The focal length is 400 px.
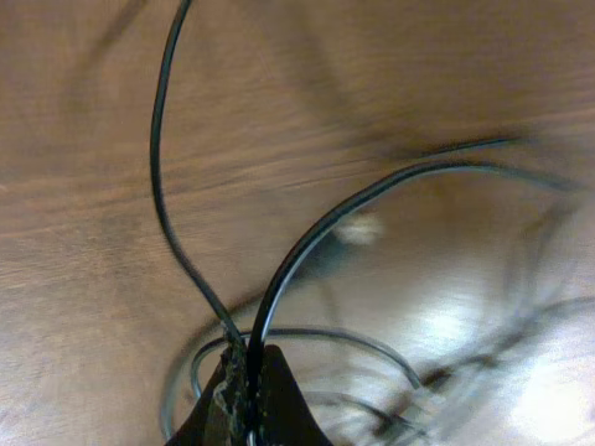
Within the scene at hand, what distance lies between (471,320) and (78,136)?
0.795 feet

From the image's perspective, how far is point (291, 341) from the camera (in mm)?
224

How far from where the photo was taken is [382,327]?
24.0 centimetres

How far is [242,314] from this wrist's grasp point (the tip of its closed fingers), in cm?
11.8

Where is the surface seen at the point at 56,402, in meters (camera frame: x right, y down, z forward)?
(-0.122, 0.091, 0.192)

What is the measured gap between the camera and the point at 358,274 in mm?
225

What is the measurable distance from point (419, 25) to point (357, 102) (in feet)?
0.153

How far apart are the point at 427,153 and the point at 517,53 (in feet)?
0.227

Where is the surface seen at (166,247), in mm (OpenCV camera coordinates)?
(-63, 12, 189)

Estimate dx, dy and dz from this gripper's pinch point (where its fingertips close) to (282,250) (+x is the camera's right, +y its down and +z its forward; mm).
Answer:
(1, -20, 113)

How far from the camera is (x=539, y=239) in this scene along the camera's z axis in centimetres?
25.8

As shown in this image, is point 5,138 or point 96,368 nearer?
point 5,138

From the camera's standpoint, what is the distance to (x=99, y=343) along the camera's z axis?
0.626 feet

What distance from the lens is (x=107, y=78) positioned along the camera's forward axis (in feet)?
0.532

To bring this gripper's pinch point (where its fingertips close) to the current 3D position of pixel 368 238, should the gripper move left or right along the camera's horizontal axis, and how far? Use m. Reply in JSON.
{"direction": "right", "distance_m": 0.047}

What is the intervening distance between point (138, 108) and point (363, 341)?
174mm

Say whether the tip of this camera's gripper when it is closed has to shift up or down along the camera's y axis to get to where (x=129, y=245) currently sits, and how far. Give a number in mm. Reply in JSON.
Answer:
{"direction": "up", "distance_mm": 23}

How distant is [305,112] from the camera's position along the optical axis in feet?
0.630

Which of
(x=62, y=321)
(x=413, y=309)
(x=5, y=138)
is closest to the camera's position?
(x=5, y=138)

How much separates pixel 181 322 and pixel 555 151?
0.230 m

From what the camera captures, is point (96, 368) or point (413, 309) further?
point (413, 309)

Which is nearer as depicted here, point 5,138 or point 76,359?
point 5,138

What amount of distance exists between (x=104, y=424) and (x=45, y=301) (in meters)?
0.076

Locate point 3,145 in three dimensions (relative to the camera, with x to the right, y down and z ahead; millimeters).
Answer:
(-123, -32, 156)

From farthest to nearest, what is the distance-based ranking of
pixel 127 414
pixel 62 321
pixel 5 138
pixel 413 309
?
pixel 413 309 → pixel 127 414 → pixel 62 321 → pixel 5 138

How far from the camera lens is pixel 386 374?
9.86 inches

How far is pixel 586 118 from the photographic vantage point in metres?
0.244
